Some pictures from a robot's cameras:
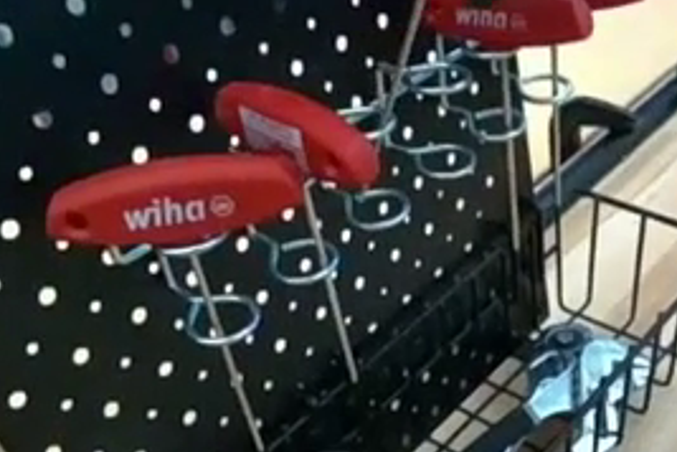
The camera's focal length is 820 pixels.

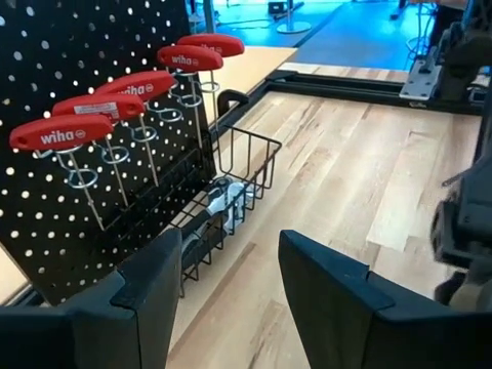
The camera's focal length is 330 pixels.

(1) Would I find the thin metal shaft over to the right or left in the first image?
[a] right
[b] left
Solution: b
